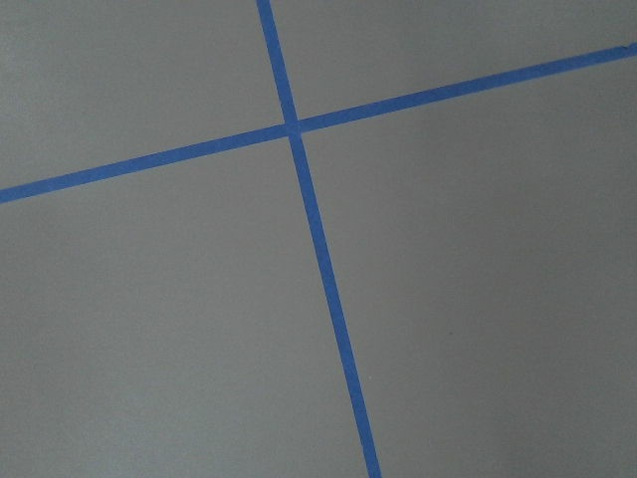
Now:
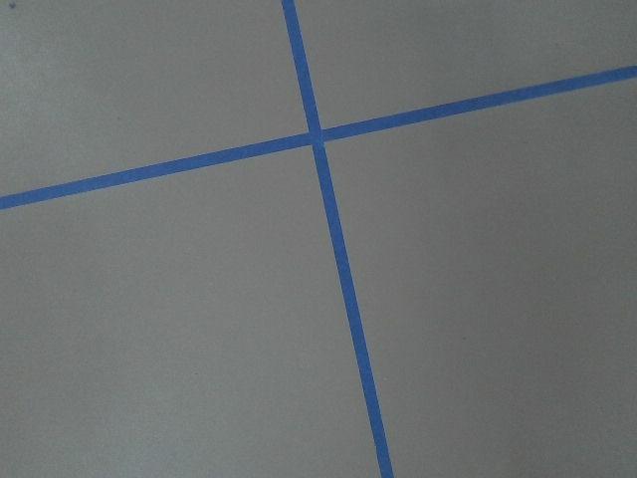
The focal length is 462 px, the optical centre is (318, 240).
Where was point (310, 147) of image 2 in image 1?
[286, 139]
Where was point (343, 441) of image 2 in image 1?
[329, 442]
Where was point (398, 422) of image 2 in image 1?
[385, 421]
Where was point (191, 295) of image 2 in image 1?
[167, 296]
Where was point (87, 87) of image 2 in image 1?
[48, 80]
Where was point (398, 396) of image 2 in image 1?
[384, 395]
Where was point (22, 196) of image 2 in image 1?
out of view
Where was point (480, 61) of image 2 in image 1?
[462, 44]
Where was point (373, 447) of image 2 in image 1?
[360, 447]
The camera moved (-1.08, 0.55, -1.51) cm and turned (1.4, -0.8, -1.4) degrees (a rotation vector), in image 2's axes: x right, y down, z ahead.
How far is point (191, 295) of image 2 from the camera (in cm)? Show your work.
Same point in image 1: (167, 296)
Lens distortion: small
With the camera's turn undone = (167, 296) rotated by (-1.4, 0.8, 1.4) degrees = (172, 304)
Shift in x = 172 - 191 = -19 px
Pixels from centre = 172 - 318 = -146 px
Depth = (focal length * move right - pixels from centre * move ahead) / shift = (462 * (-1.08) - (-146) * (-1.51)) / (-19) = (-498.96 - 220.46) / (-19) = -719.42 / (-19) = 37.9 cm
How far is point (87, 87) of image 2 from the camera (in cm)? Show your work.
Same point in image 1: (48, 80)
Lens distortion: small
With the camera's turn undone = (48, 80) rotated by (-1.4, 0.8, 1.4) degrees = (63, 87)
Shift in x = 63 - 87 = -24 px
Pixels from centre = 63 - 318 = -255 px
Depth = (focal length * move right - pixels from centre * move ahead) / shift = (462 * (-1.08) - (-255) * (-1.51)) / (-24) = (-498.96 - 385.05) / (-24) = -884.01 / (-24) = 36.8 cm
